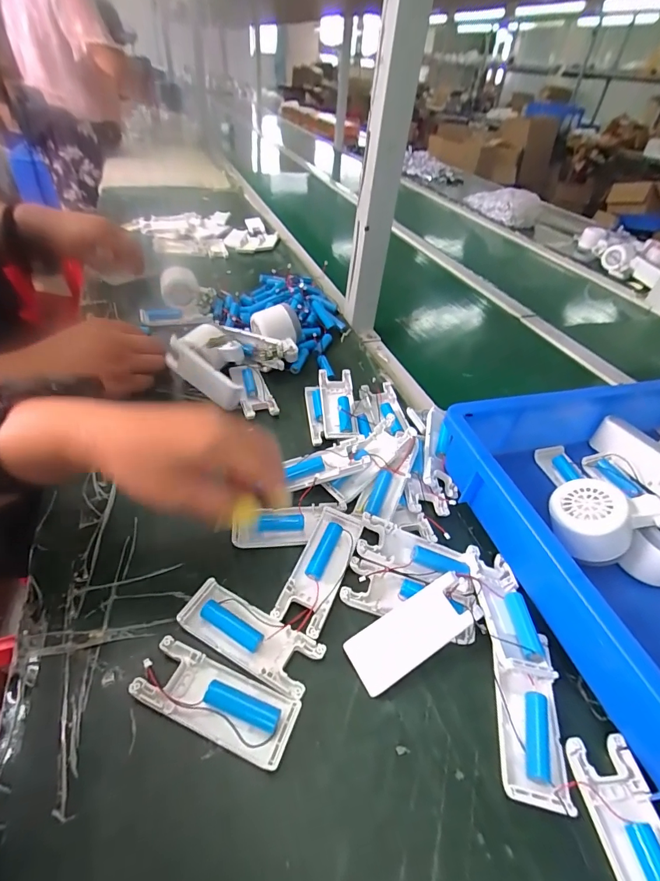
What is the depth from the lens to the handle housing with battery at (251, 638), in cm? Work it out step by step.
Edge pixels: (177, 614), (304, 690)
Actual size across the line of sight ≈ 10.8 cm
Size in the image = √((304 - 177)² + (690 - 614)²) = 148 px
Focal length ≈ 410 px
Distance = focal length · actual size / size in the image = 410 · 10.8 / 148 = 29.9 cm
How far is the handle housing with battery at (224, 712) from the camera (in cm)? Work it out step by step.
Edge pixels: (133, 679), (283, 754)
Actual size across the line of sight ≈ 11.0 cm
Size in the image = √((283 - 133)² + (754 - 679)²) = 168 px
Distance = focal length · actual size / size in the image = 410 · 11.0 / 168 = 26.8 cm
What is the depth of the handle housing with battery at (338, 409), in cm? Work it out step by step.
Edge pixels: (323, 369), (330, 439)
Actual size across the line of sight ≈ 8.3 cm
Size in the image = √((330 - 323)² + (439 - 369)²) = 70 px
Distance = focal length · actual size / size in the image = 410 · 8.3 / 70 = 48.6 cm
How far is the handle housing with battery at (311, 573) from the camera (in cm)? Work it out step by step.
Edge pixels: (356, 517), (306, 634)
Actual size across the line of sight ≈ 10.5 cm
Size in the image = √((356 - 306)² + (634 - 517)²) = 127 px
Distance = focal length · actual size / size in the image = 410 · 10.5 / 127 = 33.9 cm
